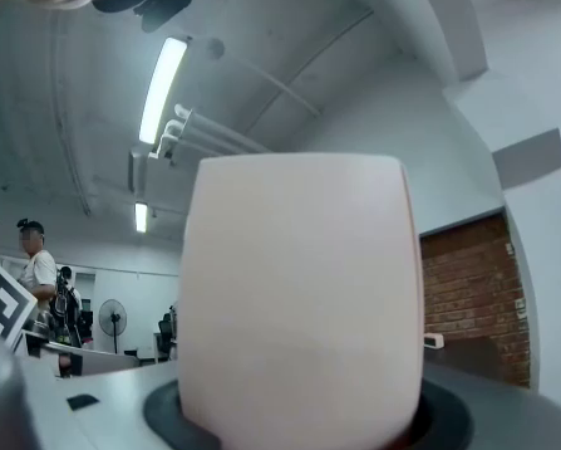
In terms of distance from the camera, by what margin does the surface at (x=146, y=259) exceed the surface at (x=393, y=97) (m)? 3.07 m
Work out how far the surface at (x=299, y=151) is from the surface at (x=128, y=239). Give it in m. 4.79 m
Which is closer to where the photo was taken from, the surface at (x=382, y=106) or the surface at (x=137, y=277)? the surface at (x=382, y=106)
